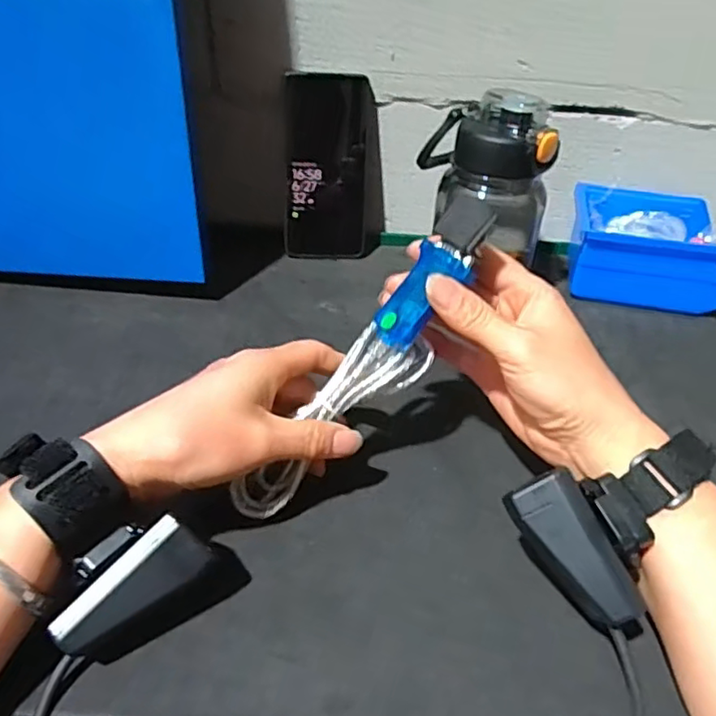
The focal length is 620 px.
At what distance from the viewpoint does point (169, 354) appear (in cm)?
48.3

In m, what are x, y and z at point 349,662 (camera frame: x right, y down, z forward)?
(-0.004, 0.142, 0.288)

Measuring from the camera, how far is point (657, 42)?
0.53 meters

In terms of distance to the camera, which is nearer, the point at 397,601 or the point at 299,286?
the point at 397,601

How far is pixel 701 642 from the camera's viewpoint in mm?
257

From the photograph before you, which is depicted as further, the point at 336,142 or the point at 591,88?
the point at 336,142

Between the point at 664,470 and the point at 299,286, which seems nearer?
the point at 664,470

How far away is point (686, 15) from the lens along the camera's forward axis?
516mm

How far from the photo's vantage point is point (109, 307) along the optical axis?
525 mm

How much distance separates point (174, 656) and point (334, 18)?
1.596ft

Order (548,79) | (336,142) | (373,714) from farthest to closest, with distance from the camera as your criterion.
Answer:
(336,142), (548,79), (373,714)

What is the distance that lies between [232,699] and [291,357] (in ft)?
0.54

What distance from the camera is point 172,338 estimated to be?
0.50 m

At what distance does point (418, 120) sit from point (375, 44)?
0.246ft

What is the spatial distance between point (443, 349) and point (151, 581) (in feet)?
0.69

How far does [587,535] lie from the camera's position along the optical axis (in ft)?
0.90

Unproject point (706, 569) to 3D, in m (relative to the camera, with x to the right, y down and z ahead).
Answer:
(0.149, 0.090, 0.263)

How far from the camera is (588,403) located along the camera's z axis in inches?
12.01

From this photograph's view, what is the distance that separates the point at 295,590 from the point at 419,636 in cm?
6.6

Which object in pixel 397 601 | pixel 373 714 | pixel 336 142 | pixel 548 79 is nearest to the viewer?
pixel 373 714

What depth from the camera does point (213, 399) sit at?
0.980 feet

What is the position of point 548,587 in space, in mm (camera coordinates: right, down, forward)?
(100, 121, 324)

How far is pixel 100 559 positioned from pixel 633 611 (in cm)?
23.2
